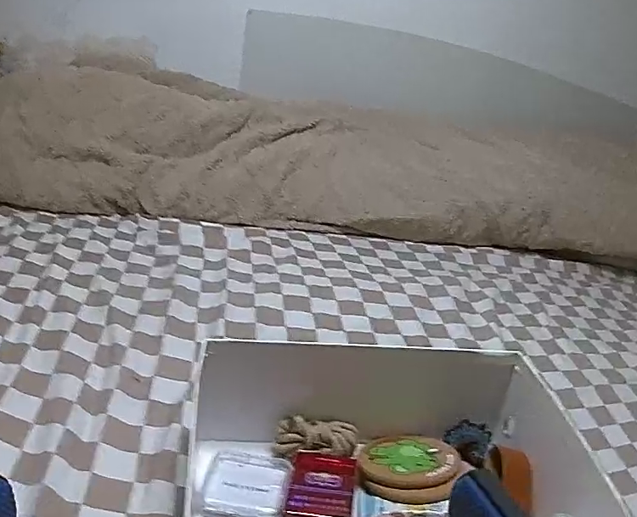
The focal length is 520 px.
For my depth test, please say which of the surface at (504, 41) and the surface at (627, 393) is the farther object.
surface at (504, 41)
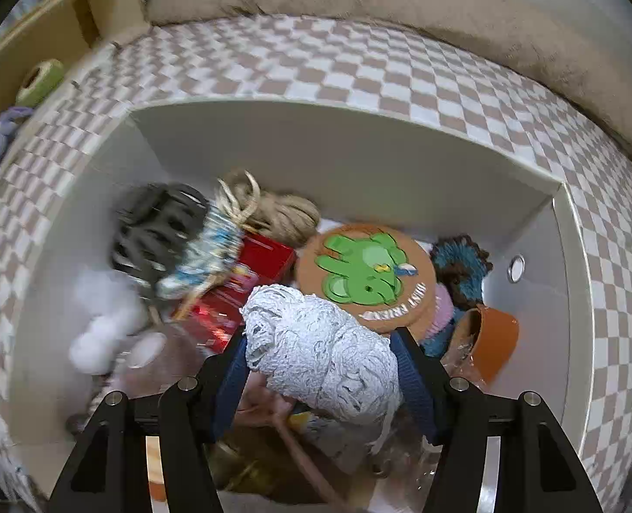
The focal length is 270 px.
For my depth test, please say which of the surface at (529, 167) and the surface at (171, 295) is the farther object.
surface at (171, 295)
